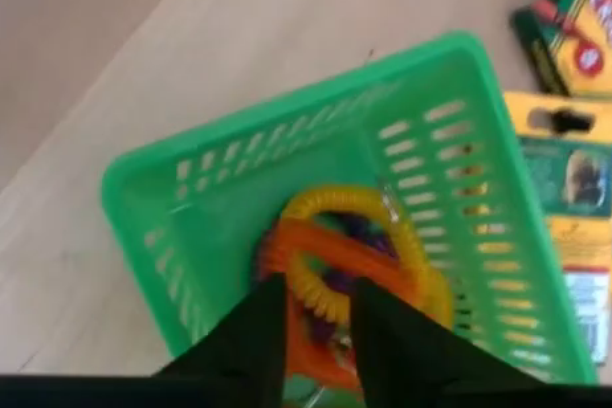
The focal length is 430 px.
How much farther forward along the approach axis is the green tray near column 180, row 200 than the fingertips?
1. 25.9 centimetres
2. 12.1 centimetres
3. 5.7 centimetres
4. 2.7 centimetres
3
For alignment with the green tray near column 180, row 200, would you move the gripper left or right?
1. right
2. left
2
